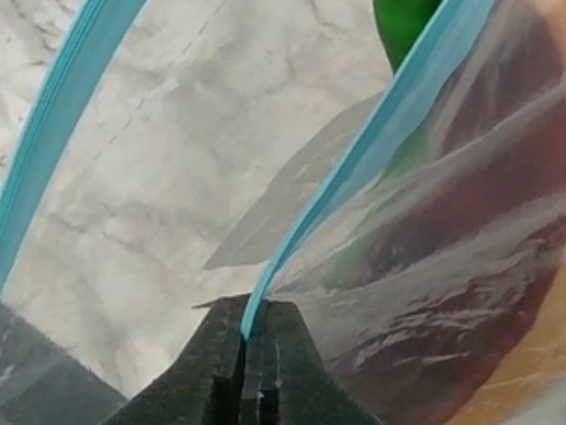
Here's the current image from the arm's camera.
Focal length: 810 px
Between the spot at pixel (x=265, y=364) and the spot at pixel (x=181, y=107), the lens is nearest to the spot at pixel (x=265, y=364).
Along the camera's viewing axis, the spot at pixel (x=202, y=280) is 437mm out.
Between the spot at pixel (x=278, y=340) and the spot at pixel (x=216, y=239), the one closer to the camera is the spot at pixel (x=278, y=340).
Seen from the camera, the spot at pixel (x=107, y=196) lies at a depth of 466mm.
